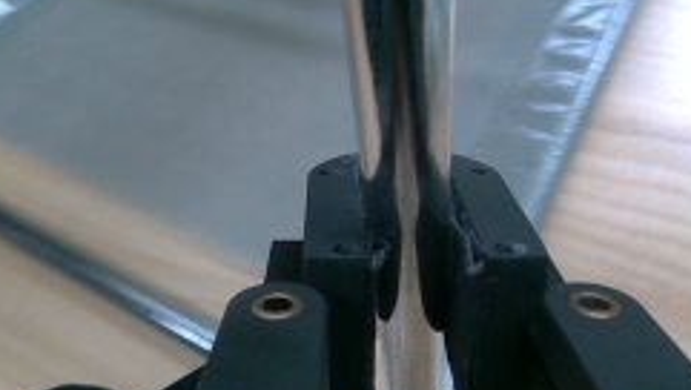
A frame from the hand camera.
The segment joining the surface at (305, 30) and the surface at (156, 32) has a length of 0.065 m.
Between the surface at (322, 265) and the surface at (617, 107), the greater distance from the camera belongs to the surface at (617, 107).
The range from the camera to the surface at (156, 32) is 0.263 m.
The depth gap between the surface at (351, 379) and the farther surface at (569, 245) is 0.100 m.
